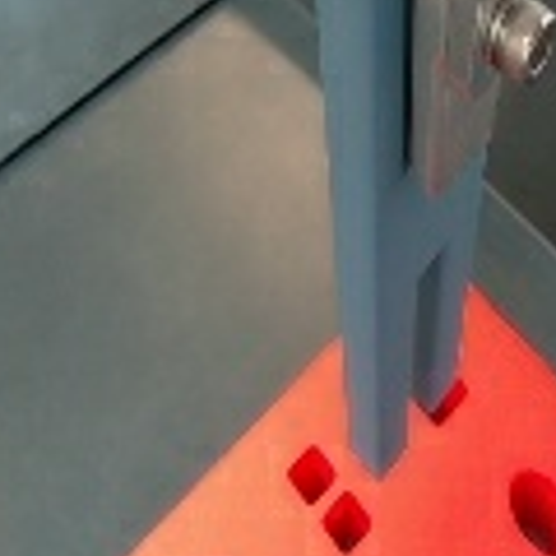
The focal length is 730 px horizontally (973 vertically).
Q: Taking the surface at [372, 145] as the closer one, how much farther is the surface at [44, 284]? No need to be exact. Say it as you would aloud.
A: Thirty-five centimetres.
Q: Tell me the distance from the viewpoint to the surface at [377, 405]. No need to be exact. Say it as you would aloud.
A: Nineteen centimetres.
Q: Given the surface at [183, 516] and the surface at [173, 502], return the one closer to the camera.
A: The surface at [183, 516].
Q: What's the camera's distance to the surface at [396, 16]? No need to be exact. Say it as you would aloud.
A: Eleven centimetres.
